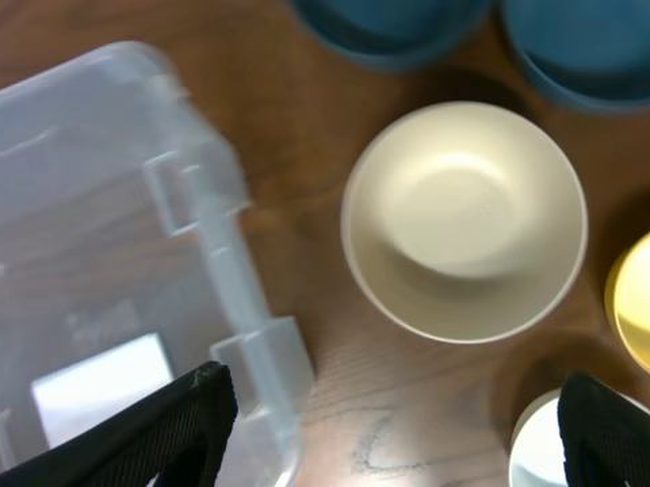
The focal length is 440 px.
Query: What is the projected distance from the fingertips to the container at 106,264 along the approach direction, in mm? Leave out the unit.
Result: 266
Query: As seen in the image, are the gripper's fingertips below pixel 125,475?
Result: no
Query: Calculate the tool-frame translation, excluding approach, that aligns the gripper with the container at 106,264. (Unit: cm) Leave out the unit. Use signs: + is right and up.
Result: -25.1, -10.6
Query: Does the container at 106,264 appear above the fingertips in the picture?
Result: yes
